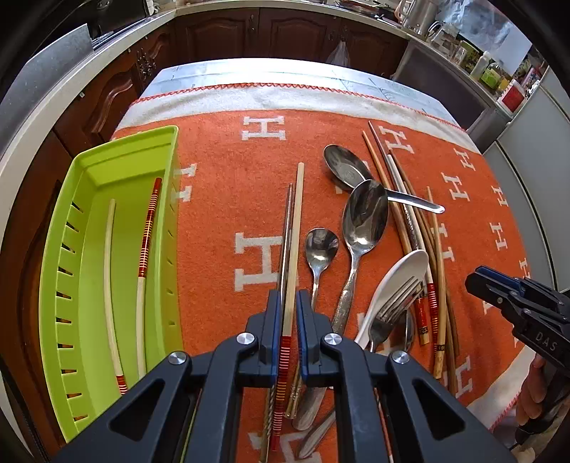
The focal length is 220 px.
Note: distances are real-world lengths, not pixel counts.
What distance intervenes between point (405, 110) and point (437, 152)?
10.1 cm

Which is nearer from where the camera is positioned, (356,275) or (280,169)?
(356,275)

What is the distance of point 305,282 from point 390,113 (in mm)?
300

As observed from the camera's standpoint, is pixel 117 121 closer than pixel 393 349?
No

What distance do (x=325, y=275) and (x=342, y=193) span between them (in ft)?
0.259

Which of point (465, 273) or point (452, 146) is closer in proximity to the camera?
point (465, 273)

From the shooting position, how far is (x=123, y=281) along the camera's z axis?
13.7 cm

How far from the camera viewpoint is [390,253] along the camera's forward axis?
0.573ft

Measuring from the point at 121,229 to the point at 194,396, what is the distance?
0.158 meters

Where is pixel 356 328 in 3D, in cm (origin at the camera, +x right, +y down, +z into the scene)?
(5.4, 6.4, 14.7)

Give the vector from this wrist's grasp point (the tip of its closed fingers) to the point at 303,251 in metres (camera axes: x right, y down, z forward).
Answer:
(0.015, -0.027, 0.035)

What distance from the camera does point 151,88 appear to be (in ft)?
0.818

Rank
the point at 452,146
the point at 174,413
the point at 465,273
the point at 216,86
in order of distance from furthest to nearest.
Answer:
the point at 452,146
the point at 216,86
the point at 465,273
the point at 174,413

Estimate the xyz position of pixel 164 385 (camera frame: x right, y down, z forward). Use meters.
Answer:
(-0.038, 0.046, 0.051)

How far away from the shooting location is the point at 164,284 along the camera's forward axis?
0.110 m

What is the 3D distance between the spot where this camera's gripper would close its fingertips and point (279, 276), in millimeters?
26

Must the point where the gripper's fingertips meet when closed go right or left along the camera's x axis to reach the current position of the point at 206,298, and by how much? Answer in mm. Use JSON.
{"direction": "left", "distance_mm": 54}

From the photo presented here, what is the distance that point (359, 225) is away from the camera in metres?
0.167

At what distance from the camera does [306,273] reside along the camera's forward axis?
15.9 centimetres

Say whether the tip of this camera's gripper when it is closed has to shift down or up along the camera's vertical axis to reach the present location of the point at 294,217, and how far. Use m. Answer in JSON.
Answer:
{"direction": "up", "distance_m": 0.054}

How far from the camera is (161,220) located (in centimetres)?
11.3

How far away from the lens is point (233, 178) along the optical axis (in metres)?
0.185

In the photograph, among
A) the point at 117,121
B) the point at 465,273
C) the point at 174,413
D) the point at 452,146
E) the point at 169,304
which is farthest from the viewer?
the point at 117,121

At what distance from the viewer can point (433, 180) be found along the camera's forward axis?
224 millimetres

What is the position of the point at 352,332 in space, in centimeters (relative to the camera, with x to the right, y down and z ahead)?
(5.1, 6.7, 14.6)

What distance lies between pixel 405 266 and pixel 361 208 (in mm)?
59

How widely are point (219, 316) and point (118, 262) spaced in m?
0.097
